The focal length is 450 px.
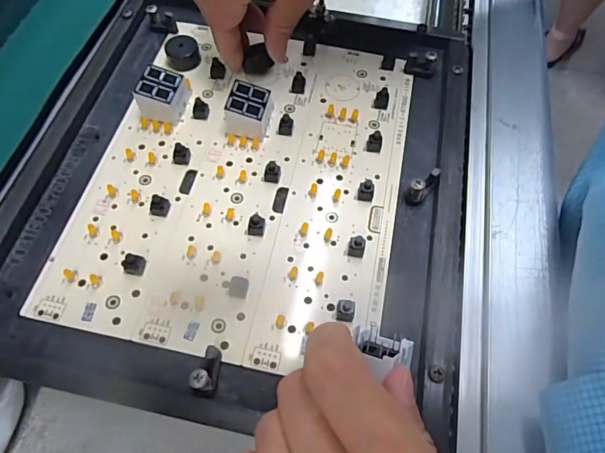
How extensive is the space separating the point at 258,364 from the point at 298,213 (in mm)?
82

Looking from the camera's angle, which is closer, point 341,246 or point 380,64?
point 341,246

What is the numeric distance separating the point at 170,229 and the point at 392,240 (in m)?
0.117

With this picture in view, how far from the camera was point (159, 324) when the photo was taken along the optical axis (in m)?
0.211

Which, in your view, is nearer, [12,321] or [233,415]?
[233,415]

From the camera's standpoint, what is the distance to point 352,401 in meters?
0.126

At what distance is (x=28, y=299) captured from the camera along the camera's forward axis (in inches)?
8.46

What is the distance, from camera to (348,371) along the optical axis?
13.1 cm

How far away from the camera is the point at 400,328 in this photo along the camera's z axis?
0.214 meters

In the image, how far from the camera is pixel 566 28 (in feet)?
4.190

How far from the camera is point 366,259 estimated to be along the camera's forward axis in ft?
0.756

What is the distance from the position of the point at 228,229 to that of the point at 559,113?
4.440ft

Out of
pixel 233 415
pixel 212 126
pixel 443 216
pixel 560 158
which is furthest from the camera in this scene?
pixel 560 158

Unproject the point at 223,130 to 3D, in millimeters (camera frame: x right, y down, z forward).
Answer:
(-47, -57, 266)

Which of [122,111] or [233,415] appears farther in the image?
[122,111]

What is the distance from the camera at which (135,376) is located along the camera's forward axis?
7.72 inches

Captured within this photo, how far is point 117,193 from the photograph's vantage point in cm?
24.4

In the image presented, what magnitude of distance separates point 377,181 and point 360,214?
2.5 centimetres

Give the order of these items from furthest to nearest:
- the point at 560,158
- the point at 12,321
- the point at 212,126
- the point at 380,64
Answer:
the point at 560,158, the point at 380,64, the point at 212,126, the point at 12,321

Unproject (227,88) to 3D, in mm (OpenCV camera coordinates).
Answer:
(-47, -88, 284)

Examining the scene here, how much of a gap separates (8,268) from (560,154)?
4.415 ft

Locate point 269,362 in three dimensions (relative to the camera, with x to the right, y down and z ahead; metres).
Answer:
(-0.015, 0.062, 0.204)

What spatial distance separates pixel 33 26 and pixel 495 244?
316 millimetres
